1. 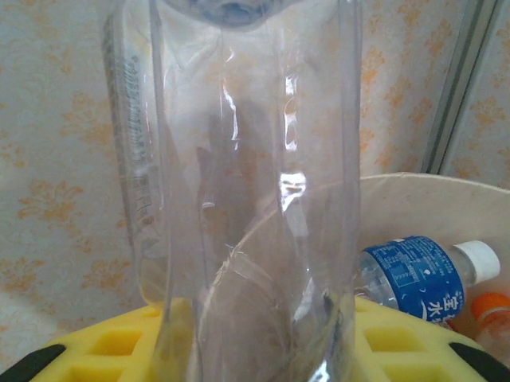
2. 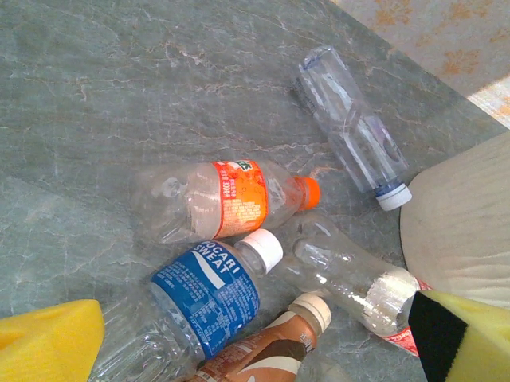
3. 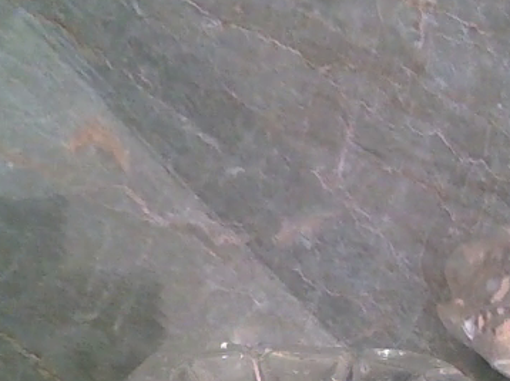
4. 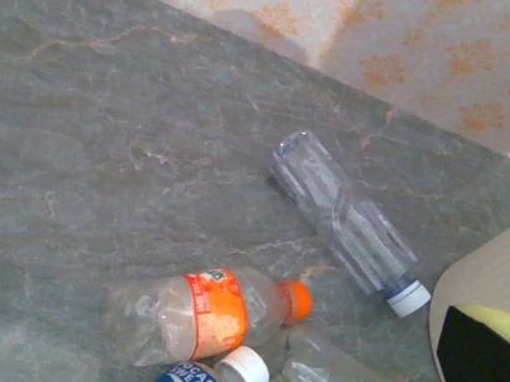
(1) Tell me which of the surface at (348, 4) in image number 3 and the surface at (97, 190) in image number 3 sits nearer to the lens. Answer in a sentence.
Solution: The surface at (97, 190) in image number 3 is in front.
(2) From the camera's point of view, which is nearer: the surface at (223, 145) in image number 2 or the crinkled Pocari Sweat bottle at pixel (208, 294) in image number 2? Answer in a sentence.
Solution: The crinkled Pocari Sweat bottle at pixel (208, 294) in image number 2 is nearer.
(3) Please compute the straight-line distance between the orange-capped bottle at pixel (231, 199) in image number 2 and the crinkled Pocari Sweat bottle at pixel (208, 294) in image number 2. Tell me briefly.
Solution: approx 6.5 cm
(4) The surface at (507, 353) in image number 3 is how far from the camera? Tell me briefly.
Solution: 18.1 cm, roughly.
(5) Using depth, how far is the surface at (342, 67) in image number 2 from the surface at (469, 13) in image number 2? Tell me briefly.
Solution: ~25.0 cm
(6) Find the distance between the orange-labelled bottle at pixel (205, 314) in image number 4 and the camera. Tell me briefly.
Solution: 32.4 cm from the camera.
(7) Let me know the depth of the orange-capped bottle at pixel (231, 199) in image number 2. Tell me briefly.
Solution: Close to 21.5 cm.
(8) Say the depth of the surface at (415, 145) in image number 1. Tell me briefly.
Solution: About 61.4 cm from the camera.
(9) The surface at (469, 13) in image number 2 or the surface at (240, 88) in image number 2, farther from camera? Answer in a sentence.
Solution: That would be the surface at (469, 13) in image number 2.
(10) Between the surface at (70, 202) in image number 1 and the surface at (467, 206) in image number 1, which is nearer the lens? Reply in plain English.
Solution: The surface at (467, 206) in image number 1, by the look of it.
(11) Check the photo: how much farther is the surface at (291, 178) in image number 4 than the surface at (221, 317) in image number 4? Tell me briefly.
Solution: Looks like 12.2 cm.
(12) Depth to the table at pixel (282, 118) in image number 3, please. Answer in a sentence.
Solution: The table at pixel (282, 118) in image number 3 sits about 20.6 cm away.
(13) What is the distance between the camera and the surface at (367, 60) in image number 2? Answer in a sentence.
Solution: The surface at (367, 60) in image number 2 sits about 43.5 cm away.
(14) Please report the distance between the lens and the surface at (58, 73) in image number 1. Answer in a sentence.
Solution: It's roughly 25.3 cm from the lens.
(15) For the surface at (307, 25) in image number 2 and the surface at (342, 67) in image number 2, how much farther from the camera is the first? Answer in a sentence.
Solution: It's 8.2 cm deeper.
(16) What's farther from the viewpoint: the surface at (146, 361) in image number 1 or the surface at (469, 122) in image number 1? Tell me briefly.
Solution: The surface at (469, 122) in image number 1, I'd say.
